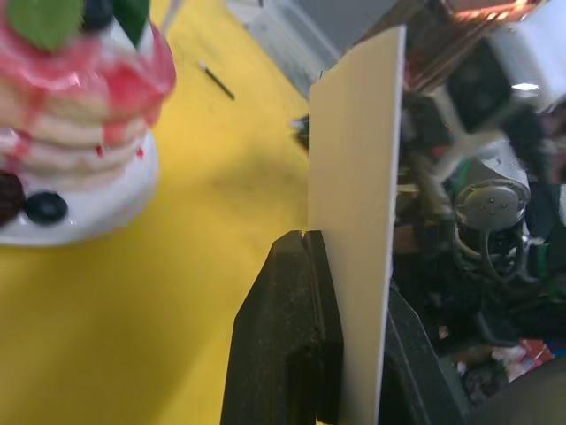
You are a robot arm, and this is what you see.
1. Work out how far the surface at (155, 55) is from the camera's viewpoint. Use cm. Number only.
13.2
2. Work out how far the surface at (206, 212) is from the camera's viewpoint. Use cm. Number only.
20.6
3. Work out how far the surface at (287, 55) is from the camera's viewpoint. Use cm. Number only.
54.8
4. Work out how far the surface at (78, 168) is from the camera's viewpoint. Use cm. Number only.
13.0
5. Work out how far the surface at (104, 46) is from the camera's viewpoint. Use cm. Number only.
11.0
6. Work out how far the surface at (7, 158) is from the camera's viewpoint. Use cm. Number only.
11.5
